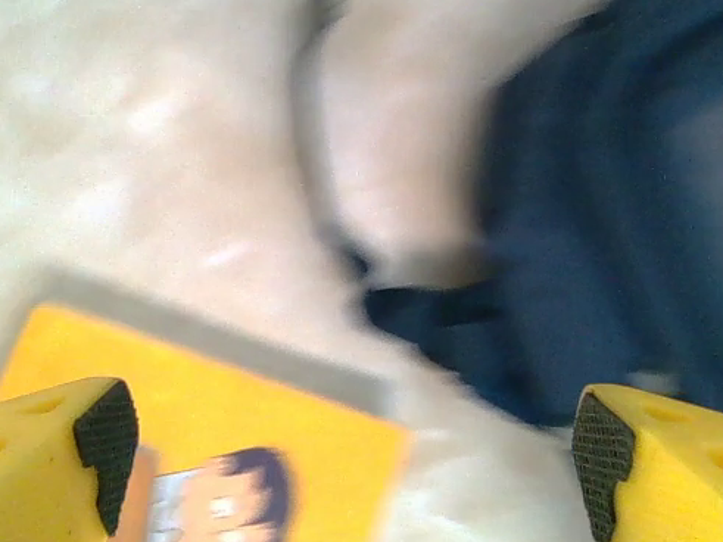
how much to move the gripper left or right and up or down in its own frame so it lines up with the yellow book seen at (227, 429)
left by 46 mm, down by 94 mm

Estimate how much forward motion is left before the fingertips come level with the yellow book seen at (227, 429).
81 mm

